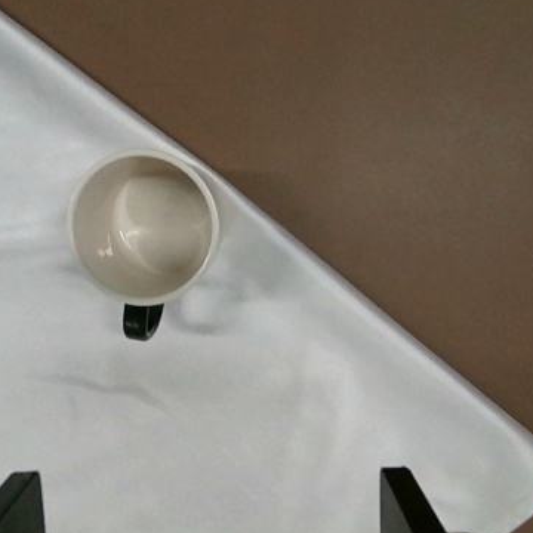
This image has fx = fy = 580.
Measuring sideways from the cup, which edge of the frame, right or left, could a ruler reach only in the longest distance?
right
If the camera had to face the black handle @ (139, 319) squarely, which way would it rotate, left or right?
left
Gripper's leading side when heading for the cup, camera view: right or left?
left
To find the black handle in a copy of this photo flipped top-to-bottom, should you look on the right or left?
left
